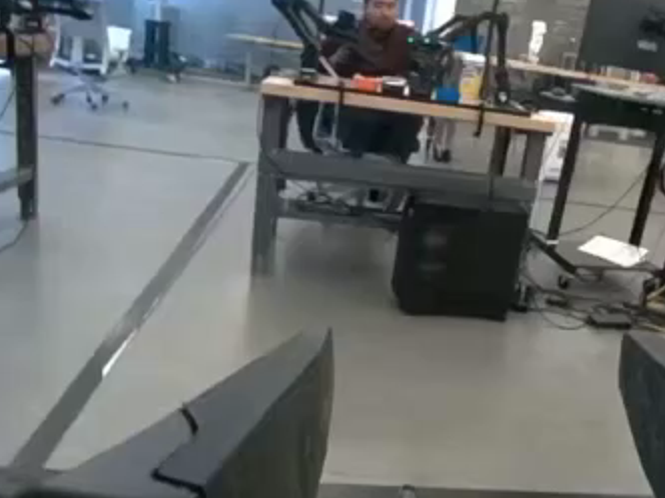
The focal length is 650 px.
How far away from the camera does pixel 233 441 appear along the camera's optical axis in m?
0.069

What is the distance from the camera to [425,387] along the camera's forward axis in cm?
138.3

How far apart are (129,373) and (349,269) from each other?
78.0 centimetres

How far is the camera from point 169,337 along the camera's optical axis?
1.471 m

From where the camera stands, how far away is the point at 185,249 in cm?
187.3

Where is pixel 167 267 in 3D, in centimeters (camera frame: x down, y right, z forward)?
(4.6, -42.3, 176.7)

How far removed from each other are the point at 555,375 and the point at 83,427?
977 mm

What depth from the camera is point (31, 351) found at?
1.387m

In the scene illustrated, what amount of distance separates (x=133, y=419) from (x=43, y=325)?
37.7cm

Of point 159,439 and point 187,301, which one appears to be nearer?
point 159,439

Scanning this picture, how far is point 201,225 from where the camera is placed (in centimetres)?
203.7

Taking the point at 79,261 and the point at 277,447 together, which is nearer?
the point at 277,447

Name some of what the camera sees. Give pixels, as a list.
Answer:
- table [455, 111]

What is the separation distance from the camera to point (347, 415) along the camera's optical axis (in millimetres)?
1281

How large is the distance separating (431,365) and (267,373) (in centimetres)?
141.7

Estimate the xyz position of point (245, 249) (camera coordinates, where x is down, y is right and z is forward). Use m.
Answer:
(-0.001, -0.243, 1.919)

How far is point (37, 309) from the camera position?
1.532m

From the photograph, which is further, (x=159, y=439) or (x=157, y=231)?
(x=157, y=231)
